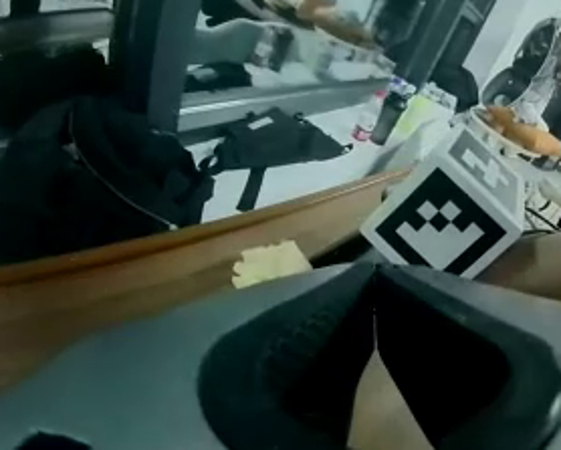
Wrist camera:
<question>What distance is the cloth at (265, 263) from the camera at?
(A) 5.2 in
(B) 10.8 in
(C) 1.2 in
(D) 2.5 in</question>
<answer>B</answer>
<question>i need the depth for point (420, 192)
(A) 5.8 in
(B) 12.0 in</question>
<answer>A</answer>
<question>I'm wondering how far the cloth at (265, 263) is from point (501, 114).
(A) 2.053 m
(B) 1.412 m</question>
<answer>A</answer>
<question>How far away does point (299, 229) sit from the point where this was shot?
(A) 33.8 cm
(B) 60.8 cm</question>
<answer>A</answer>
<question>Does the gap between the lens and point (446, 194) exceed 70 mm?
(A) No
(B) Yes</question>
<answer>B</answer>
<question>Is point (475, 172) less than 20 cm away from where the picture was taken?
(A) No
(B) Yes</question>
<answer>B</answer>
